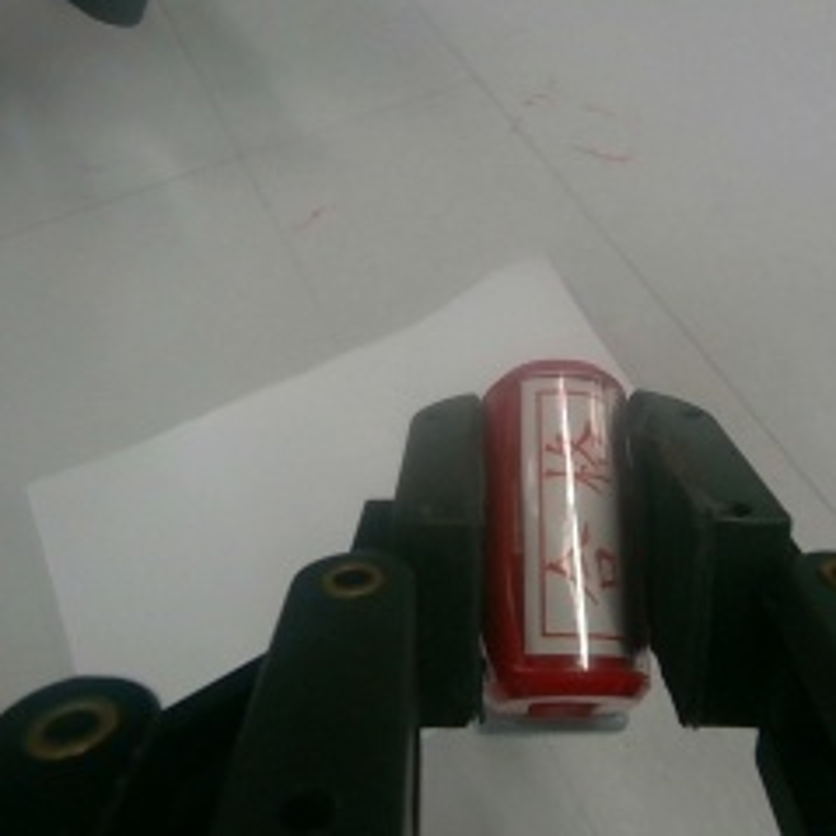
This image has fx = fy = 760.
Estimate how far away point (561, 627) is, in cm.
8.7
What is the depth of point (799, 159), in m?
0.260
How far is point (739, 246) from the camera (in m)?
0.239
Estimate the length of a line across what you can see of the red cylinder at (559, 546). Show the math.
Physical size: about 4.6 cm
Opposite edges: (550, 361), (568, 717)
Size in the image = sqrt((568 - 550)^2 + (717 - 361)^2) = 356 px
